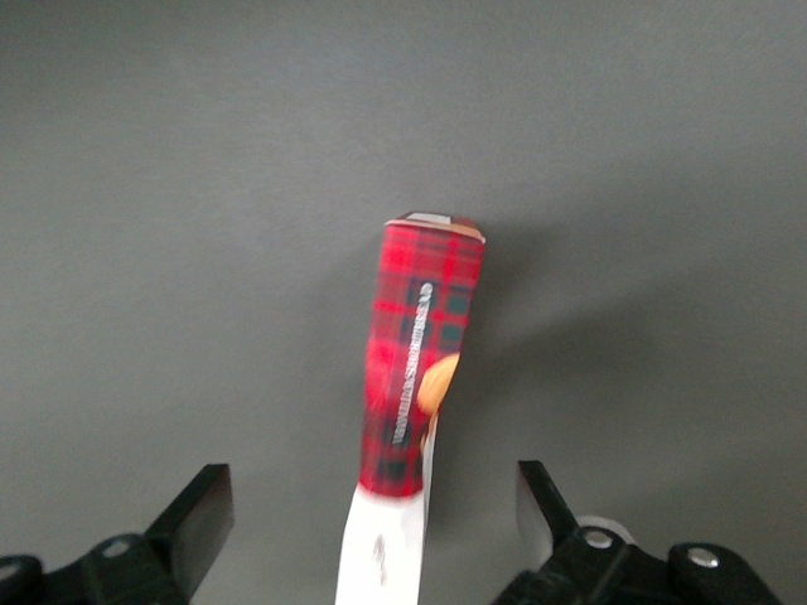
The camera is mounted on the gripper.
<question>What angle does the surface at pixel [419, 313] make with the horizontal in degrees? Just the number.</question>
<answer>3</answer>
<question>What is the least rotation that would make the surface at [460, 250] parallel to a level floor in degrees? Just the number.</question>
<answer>25</answer>
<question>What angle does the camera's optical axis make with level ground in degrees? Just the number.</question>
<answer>78</answer>
